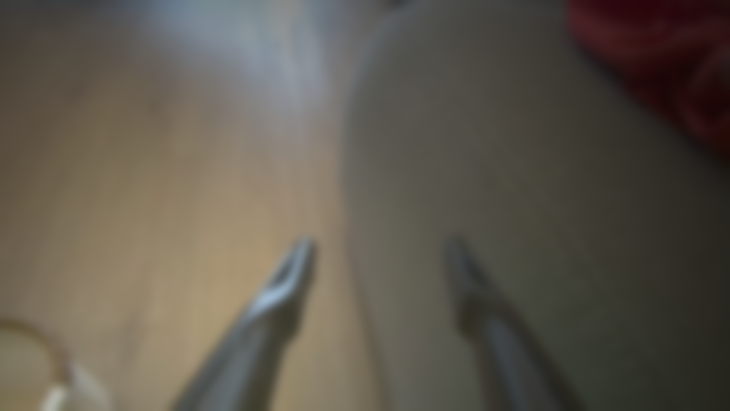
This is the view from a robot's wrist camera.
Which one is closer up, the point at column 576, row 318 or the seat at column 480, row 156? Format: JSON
{"result": "point at column 576, row 318"}
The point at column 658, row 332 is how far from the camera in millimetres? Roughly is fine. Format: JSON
{"result_mm": 110}
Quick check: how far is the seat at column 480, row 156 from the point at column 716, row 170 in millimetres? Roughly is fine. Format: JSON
{"result_mm": 116}
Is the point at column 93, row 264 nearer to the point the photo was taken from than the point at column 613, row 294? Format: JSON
{"result": false}
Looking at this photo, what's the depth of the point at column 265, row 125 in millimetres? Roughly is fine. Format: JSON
{"result_mm": 670}
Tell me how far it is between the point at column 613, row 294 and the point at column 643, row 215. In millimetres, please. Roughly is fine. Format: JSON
{"result_mm": 42}
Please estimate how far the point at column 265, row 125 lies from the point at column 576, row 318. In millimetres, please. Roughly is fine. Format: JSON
{"result_mm": 653}
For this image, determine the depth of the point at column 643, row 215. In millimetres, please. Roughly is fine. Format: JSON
{"result_mm": 135}
